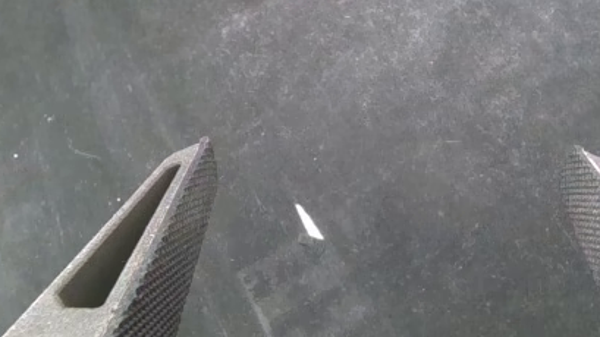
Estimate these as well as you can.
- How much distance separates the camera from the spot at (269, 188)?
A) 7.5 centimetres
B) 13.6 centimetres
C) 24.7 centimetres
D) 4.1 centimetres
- C) 24.7 centimetres
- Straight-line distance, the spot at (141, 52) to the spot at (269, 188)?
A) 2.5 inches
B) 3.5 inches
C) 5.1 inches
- C) 5.1 inches
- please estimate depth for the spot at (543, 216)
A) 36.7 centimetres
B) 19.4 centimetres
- B) 19.4 centimetres
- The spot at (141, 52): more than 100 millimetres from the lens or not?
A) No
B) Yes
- B) Yes
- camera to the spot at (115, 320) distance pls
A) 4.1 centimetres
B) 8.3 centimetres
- B) 8.3 centimetres
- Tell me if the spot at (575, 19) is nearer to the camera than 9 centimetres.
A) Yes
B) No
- B) No
